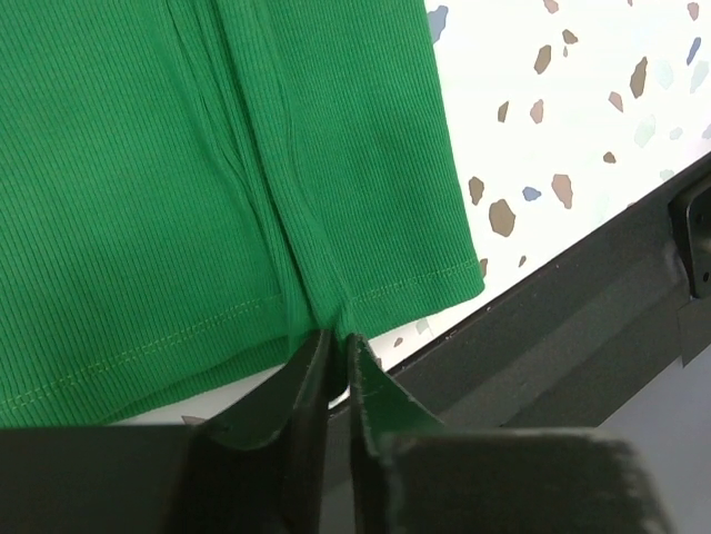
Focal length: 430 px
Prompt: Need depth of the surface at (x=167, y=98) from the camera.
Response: approx. 131 mm

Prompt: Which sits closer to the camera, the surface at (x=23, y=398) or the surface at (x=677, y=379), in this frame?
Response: the surface at (x=23, y=398)

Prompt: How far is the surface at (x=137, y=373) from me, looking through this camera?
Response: approx. 133 mm

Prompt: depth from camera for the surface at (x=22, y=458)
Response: approx. 32 mm

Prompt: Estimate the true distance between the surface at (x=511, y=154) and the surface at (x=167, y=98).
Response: approx. 145 mm

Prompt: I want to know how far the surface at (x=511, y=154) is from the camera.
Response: approx. 199 mm

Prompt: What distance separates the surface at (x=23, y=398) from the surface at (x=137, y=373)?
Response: approx. 28 mm

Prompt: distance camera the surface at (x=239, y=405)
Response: approx. 86 mm

